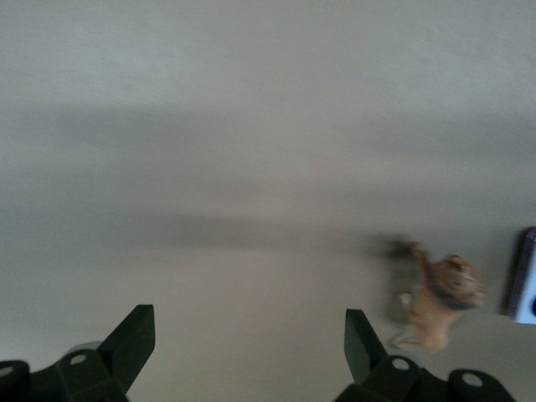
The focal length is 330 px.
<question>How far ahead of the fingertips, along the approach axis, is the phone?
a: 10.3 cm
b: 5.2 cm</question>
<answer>a</answer>
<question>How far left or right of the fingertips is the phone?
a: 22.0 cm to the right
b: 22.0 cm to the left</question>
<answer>a</answer>
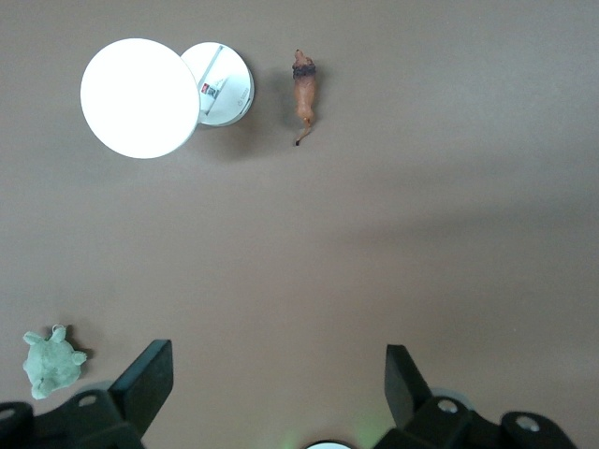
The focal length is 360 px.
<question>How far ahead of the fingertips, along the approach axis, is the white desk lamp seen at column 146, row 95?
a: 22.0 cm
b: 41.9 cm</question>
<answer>a</answer>
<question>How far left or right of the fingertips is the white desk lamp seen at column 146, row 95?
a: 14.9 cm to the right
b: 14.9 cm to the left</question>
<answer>b</answer>
